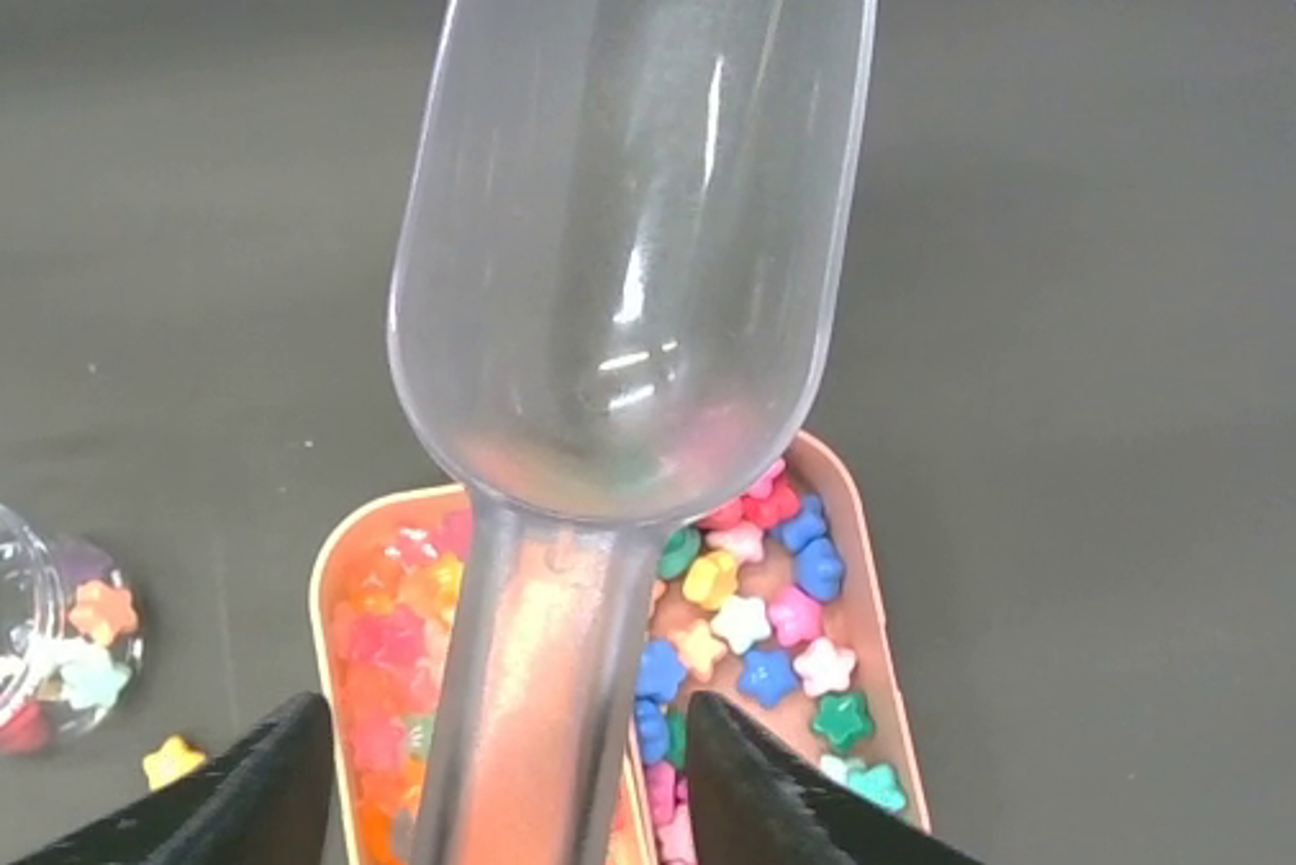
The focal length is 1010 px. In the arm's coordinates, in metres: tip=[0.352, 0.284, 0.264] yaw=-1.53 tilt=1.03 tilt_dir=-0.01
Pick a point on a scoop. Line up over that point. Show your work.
Scoop: at (632, 191)
Going straight down, the gripper lands at: (508, 714)
Offset right in the picture ≈ 0.015 m
Offset up in the picture ≈ 0.072 m
Picture right, in the arm's axes = (cos(yaw), sin(yaw)) = (cos(-1.53), sin(-1.53)) = (0.041, -0.999)
Picture up, in the arm's axes = (-sin(yaw), cos(yaw)) = (0.999, 0.041)
Move = offset right × picture right + offset up × picture up = 0.015 × (0.041, -0.999) + 0.072 × (0.999, 0.041) = (0.073, -0.012) m
Target = tip + move = (0.352, 0.284) + (0.073, -0.012) = (0.425, 0.272) m
Distance to move = √(0.073² + (-0.012)²) = 0.074 m
Lined up before moving (within 0.02 m)? 0.074 ≥ 0.02, so no
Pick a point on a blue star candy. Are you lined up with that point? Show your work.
Blue star candy: at (771, 678)
Going straight down, the gripper lands at: (508, 714)
Offset right in the picture ≈ 0.119 m
Offset up in the picture ≈ 0.020 m
Picture right, in the arm's axes = (cos(yaw), sin(yaw)) = (cos(-1.53), sin(-1.53)) = (0.041, -0.999)
Picture up, in the arm's axes = (-sin(yaw), cos(yaw)) = (0.999, 0.041)
Move = offset right × picture right + offset up × picture up = 0.119 × (0.041, -0.999) + 0.020 × (0.999, 0.041) = (0.025, -0.118) m
Target = tip + move = (0.352, 0.284) + (0.025, -0.118) = (0.377, 0.166) m
Distance to move = √(0.025² + (-0.118)²) = 0.121 m
Lined up (within 0.02 m)? 0.121 ≥ 0.02, so no
